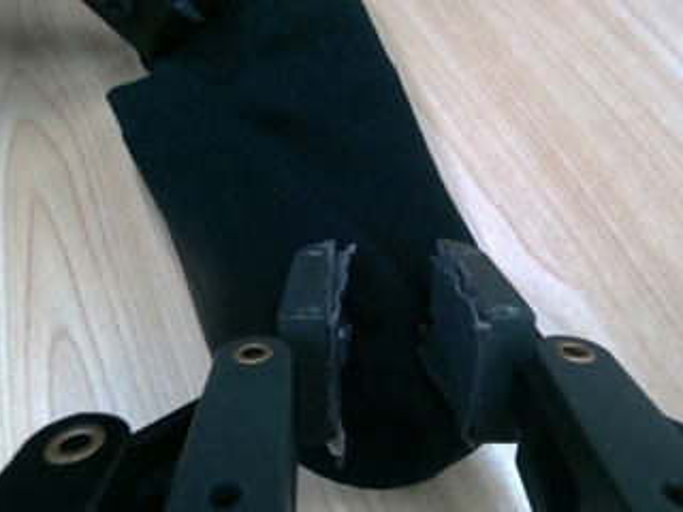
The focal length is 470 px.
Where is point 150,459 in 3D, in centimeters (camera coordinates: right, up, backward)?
(-2.5, -2.7, -6.2)

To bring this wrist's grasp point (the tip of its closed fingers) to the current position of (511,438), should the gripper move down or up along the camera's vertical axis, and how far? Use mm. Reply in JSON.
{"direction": "down", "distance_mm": 24}

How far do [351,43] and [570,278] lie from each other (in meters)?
0.102

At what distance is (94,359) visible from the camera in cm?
12.6

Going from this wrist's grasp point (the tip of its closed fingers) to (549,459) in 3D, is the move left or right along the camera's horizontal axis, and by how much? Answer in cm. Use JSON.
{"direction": "right", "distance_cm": 1.7}

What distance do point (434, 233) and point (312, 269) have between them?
39 mm

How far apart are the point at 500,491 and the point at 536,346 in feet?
0.156

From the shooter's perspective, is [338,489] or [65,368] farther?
[65,368]

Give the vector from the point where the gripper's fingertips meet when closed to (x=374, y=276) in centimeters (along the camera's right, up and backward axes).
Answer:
(-0.3, 0.2, 0.7)

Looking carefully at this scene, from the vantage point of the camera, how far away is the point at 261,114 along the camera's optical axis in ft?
0.486

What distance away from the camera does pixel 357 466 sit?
0.088m

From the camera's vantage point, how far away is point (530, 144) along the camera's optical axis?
5.60 inches

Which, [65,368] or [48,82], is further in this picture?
[48,82]

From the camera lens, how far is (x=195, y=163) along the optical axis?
14.2 centimetres

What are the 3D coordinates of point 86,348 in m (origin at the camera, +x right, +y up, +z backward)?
(-0.070, -0.026, -0.128)

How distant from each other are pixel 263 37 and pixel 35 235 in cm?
10.0

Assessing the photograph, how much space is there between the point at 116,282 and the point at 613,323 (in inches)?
5.37

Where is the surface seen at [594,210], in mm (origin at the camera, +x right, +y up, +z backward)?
(72, 13, -130)

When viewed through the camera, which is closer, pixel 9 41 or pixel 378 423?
pixel 378 423

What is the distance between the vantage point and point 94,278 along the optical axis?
0.137 m

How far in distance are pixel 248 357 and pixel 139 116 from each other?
122 millimetres

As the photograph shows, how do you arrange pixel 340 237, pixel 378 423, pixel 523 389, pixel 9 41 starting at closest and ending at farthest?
1. pixel 523 389
2. pixel 378 423
3. pixel 340 237
4. pixel 9 41

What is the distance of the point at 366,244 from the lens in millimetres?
112

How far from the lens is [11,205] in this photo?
0.502 feet

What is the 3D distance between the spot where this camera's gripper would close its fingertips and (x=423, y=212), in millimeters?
21

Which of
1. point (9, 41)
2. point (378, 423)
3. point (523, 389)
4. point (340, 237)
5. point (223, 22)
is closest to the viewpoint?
point (523, 389)

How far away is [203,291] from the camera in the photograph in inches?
5.07
